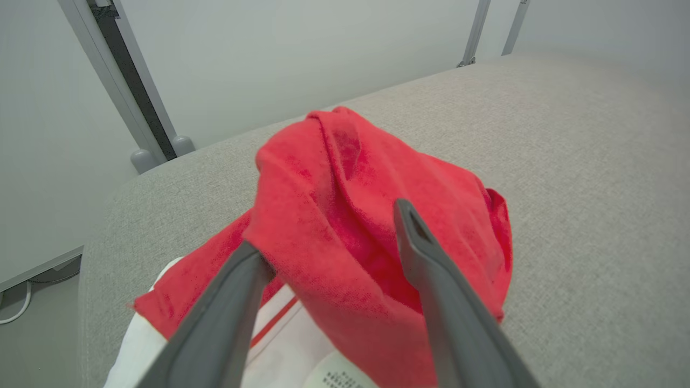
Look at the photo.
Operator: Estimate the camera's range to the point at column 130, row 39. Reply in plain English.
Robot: I'd estimate 42.2 cm.
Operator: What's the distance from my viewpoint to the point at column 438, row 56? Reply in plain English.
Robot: Maybe 92.5 cm.
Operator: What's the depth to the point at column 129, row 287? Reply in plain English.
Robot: Looks like 19.4 cm.
